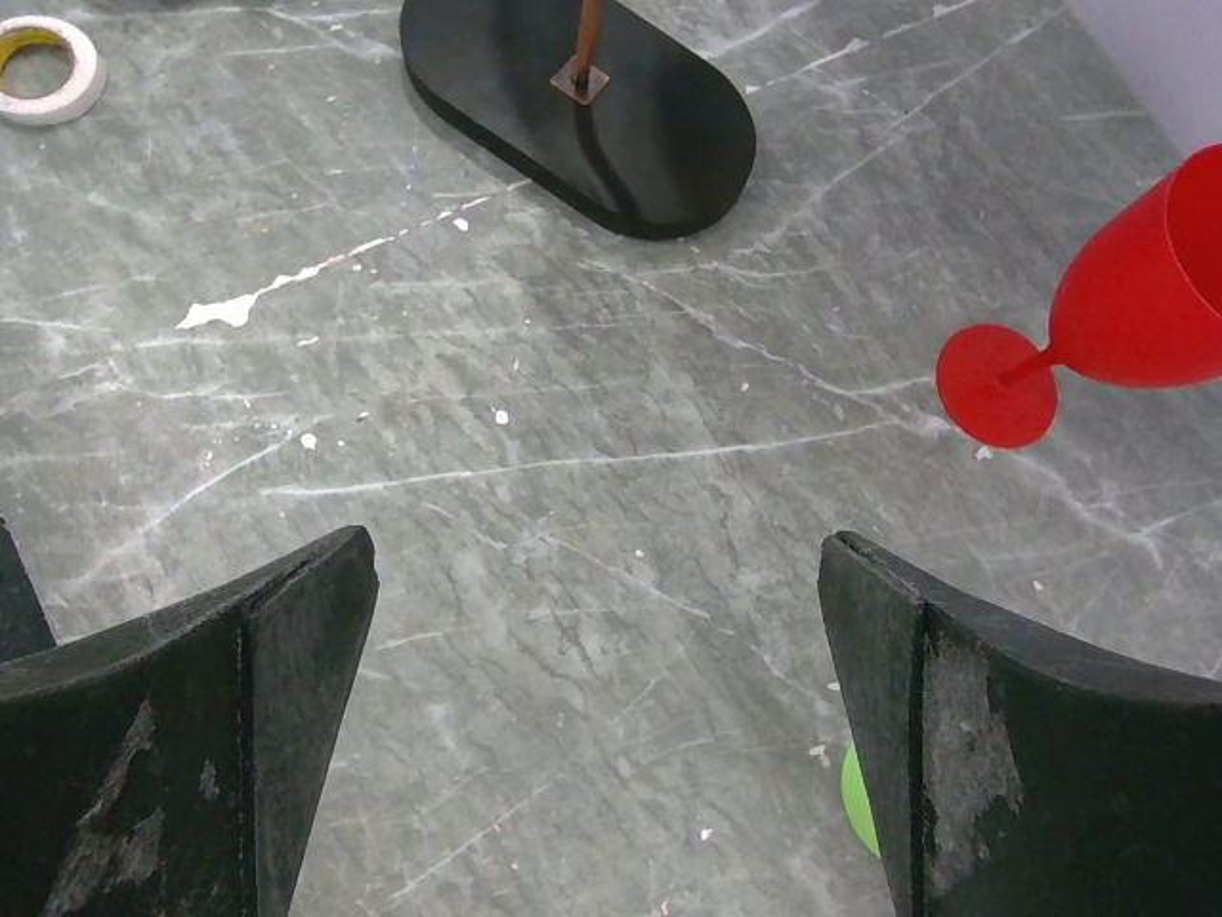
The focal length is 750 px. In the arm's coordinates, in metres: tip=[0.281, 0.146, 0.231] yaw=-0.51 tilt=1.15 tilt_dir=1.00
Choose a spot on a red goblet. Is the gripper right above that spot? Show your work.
Red goblet: at (1135, 319)
Going straight down, the gripper lands at: (556, 608)
Error right in the image ≈ 0.214 m
Error up in the image ≈ 0.105 m
Image right, in the arm's axes = (cos(yaw), sin(yaw)) = (cos(-0.51), sin(-0.51)) = (0.873, -0.488)
Image up, in the arm's axes = (-sin(yaw), cos(yaw)) = (0.488, 0.873)
Move = error right × image right + error up × image up = 0.214 × (0.873, -0.488) + 0.105 × (0.488, 0.873) = (0.238, -0.013) m
Goal = tip + move = (0.281, 0.146) + (0.238, -0.013) = (0.519, 0.133) m
Distance to move = √(0.238² + (-0.013)²) = 0.238 m
Lined up (within 0.02 m)? 0.238 ≥ 0.02, so no
